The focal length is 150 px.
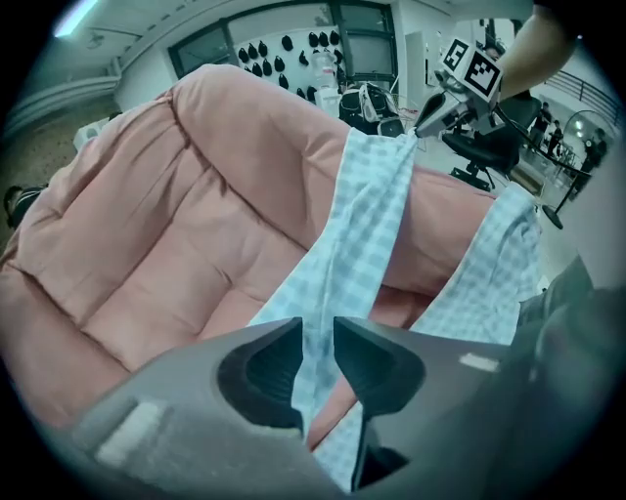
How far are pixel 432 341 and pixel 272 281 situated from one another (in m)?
0.223

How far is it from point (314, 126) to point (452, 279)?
10.75 inches

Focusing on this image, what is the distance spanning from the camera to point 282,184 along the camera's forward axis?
8.23 inches

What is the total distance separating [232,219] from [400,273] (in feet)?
0.878

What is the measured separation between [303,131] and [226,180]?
14.5 cm

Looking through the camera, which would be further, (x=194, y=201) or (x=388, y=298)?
(x=388, y=298)

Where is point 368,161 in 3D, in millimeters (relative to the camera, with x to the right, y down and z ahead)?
(64, -104, 167)

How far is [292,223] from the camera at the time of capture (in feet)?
0.792

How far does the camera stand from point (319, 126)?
0.175 meters

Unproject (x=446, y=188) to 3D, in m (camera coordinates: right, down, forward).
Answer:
(0.172, -0.073, 0.153)

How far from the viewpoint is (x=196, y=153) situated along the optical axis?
0.599 ft

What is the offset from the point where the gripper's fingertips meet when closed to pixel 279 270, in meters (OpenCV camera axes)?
(-0.072, -0.009, 0.129)

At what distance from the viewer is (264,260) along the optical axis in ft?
0.758

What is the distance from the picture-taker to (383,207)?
0.158 metres

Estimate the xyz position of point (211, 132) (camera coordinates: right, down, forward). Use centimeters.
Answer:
(-16.8, -17.8, 17.1)

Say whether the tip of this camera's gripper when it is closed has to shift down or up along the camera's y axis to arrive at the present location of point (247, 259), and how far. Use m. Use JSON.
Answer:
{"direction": "up", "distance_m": 0.029}

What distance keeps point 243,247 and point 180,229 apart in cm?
10.4

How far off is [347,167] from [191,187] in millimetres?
234

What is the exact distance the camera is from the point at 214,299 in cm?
19.9

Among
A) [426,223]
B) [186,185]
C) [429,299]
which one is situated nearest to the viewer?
[426,223]

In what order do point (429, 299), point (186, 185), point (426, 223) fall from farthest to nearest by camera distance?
point (429, 299) → point (186, 185) → point (426, 223)

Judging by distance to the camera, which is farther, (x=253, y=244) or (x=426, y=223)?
(x=253, y=244)

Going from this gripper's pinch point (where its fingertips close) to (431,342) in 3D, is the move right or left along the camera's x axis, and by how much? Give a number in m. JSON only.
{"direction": "right", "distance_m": 0.051}

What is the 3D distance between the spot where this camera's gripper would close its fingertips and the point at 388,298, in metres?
0.168

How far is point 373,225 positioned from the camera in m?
0.157

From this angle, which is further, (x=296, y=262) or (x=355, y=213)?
(x=296, y=262)

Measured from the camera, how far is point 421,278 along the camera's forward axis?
17.9 cm
